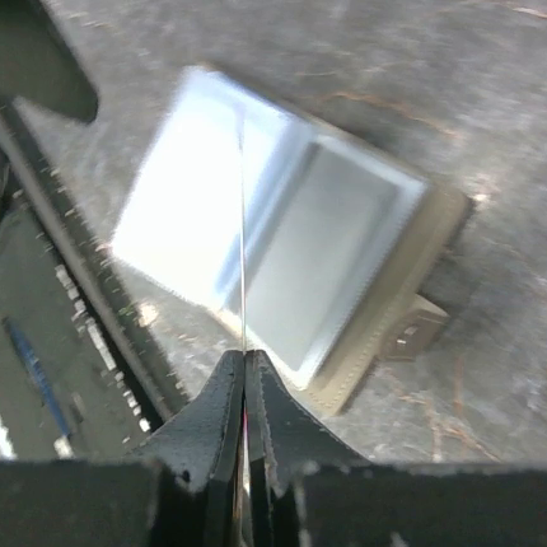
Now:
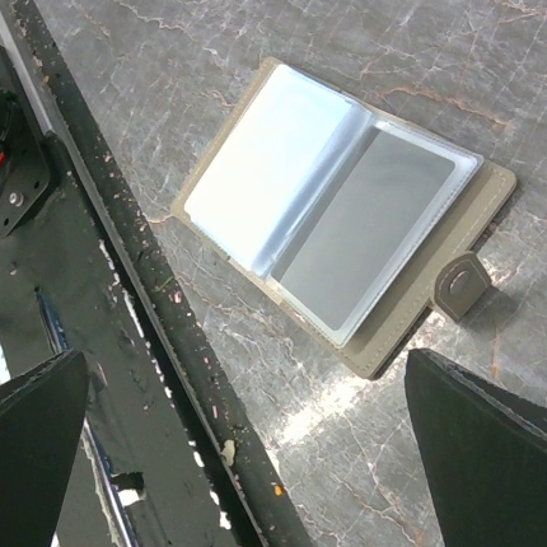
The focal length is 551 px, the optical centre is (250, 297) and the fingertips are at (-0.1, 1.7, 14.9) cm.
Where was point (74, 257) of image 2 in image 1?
[35, 285]
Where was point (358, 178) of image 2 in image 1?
[303, 202]
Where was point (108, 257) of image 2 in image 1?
[67, 284]
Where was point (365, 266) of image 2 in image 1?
[319, 302]
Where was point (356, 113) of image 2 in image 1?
[293, 129]
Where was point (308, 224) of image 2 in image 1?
[257, 254]
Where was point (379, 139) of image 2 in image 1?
[321, 157]
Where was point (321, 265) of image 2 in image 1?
[274, 300]
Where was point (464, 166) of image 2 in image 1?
[411, 191]
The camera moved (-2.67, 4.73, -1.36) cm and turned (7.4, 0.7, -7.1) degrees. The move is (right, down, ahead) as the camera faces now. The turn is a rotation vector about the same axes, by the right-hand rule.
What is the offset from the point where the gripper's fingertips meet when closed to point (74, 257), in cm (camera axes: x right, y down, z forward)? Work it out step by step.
Match in image 1: (35, 285)
Lens distortion: small
Corrected for the turn = (35, 285) rotated by (-7.4, -0.7, 7.1) degrees = (25, 329)
Disparity in y = 329 - 257 = 72 px
Pixels from centre = 329 - 297 = 32 px
Depth = (focal length * move down - pixels from centre * move ahead) / disparity = (551 * 4.73 - 32 * (-1.36)) / 72 = (2606.23 - (-43.52)) / 72 = 2649.75 / 72 = 36.8 cm
Right of the camera = (x - centre x) * depth / focal length = (74 - 250) * 36.8 / 551 = -11.8 cm
Down from the camera = (y - centre y) * depth / focal length = (257 - 297) * 36.8 / 551 = -2.7 cm
From the fingertips = (right, down, depth) - fingertips = (-11.8, -2.7, 36.8) - (-0.1, 1.7, 14.9) = (-11.7, -4.4, 21.9) cm
Is that point where the fingertips would close? no
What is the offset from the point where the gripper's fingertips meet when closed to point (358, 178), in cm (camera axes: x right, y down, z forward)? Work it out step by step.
Match in image 1: (303, 202)
Lens distortion: small
Corrected for the turn = (303, 202) rotated by (-7.4, -0.7, 7.1) degrees = (302, 281)
Disparity in y = 281 - 178 = 103 px
Pixels from centre = 281 - 297 = -16 px
Depth = (focal length * move down - pixels from centre * move ahead) / disparity = (551 * 4.73 - (-16) * (-1.36)) / 103 = (2606.23 - 21.76) / 103 = 2584.47 / 103 = 25.1 cm
Right of the camera = (x - centre x) * depth / focal length = (358 - 250) * 25.1 / 551 = 4.9 cm
Down from the camera = (y - centre y) * depth / focal length = (178 - 297) * 25.1 / 551 = -5.4 cm
From the fingertips = (right, down, depth) - fingertips = (4.9, -5.4, 25.1) - (-0.1, 1.7, 14.9) = (5.0, -7.1, 10.2) cm
Is that point where the fingertips would close? no
